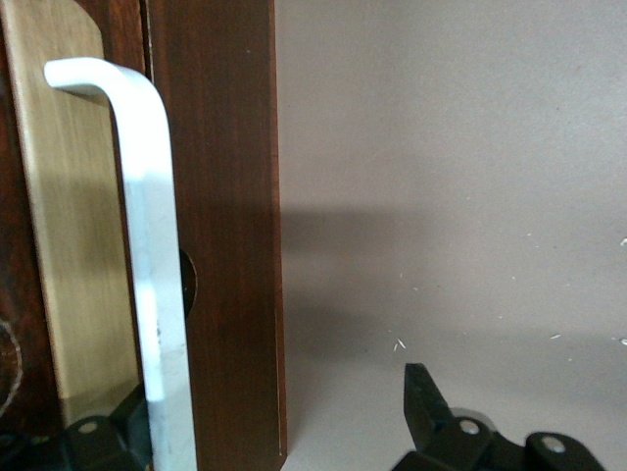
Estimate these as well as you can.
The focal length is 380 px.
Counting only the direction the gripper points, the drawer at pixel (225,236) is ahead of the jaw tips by 4.2cm.
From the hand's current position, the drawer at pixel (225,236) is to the left.
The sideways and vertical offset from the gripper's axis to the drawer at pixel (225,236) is 3.8cm to the left and 6.0cm up.
